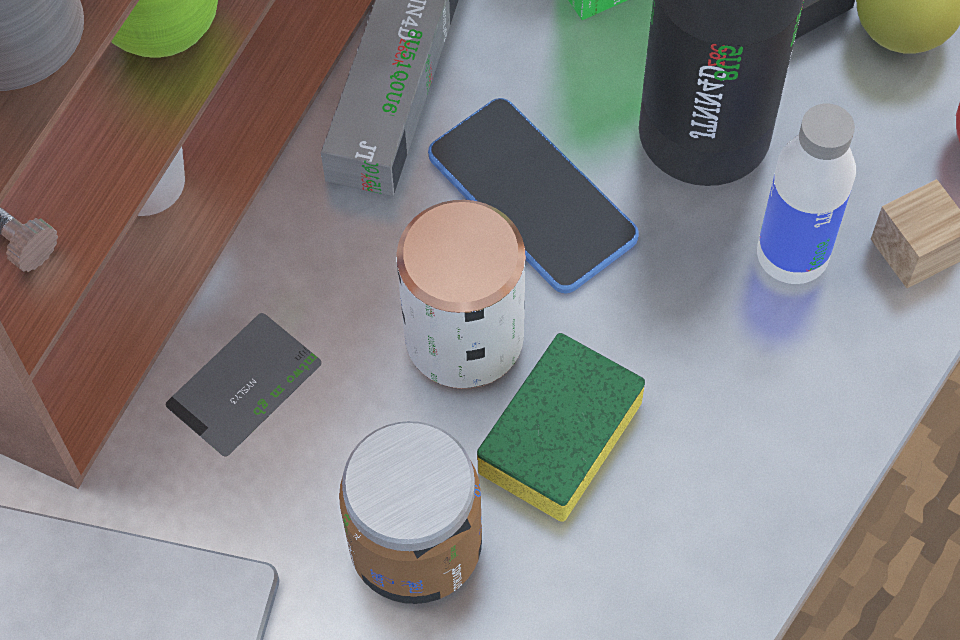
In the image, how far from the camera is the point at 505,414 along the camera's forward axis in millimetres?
1118

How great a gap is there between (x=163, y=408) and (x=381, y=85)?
252 millimetres

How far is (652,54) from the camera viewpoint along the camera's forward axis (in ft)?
3.78

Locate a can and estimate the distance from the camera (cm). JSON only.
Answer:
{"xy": [462, 292], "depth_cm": 106.8}

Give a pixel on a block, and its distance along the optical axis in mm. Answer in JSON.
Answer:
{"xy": [919, 233], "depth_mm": 1161}

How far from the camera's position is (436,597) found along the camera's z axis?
3.573 feet

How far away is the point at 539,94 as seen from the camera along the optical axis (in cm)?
126.0

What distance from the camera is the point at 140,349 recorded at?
1.17 m

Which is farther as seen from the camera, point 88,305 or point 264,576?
point 88,305

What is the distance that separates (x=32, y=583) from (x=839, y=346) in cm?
50.8

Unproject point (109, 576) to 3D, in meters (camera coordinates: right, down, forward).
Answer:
(-0.215, 0.149, 1.096)

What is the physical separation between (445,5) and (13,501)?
1.398 ft

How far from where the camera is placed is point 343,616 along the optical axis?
109.6 centimetres

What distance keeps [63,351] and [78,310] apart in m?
0.03

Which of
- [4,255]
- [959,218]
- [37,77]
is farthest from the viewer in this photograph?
[959,218]

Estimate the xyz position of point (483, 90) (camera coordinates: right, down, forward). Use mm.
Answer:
(2, -154, 1262)

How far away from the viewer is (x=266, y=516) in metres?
1.12

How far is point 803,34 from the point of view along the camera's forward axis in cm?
127.8

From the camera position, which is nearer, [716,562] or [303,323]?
[716,562]
